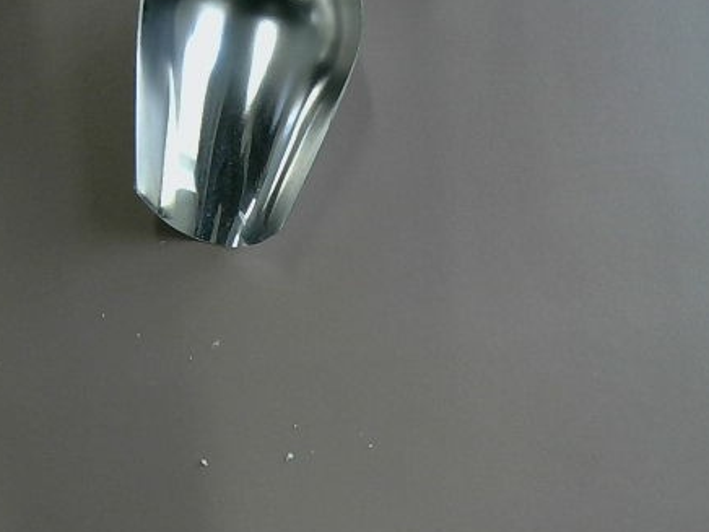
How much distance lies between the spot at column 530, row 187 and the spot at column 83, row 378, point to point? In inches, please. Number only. 9.1
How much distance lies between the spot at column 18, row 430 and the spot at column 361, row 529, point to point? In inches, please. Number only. 6.5
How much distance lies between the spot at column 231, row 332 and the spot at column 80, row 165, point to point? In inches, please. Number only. 4.2
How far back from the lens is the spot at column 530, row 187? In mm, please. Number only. 368
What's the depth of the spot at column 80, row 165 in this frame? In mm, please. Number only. 366
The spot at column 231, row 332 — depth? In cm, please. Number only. 35.9
